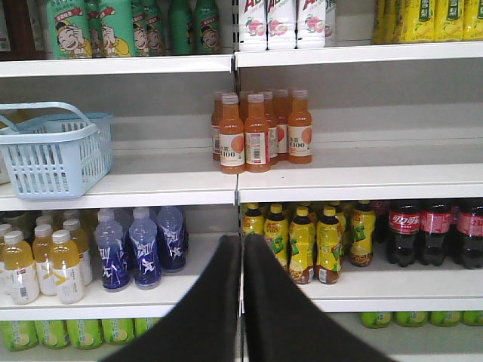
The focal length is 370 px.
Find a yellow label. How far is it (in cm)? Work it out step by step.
Position in the image: (448, 23)
Edge pixels: (435, 20), (463, 20)
Size in the image = 463 − 435 = 28 px
True size ≈ 5.9 cm
Depth = focal length × true size / size in the image = 370 × 5.9 / 28 = 78.0 cm
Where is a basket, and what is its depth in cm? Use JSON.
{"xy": [57, 154], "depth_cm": 78.4}
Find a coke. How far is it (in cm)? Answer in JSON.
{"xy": [403, 210], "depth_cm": 100.6}
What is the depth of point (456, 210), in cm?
102.2
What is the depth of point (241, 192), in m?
0.849
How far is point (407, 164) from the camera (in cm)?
98.0
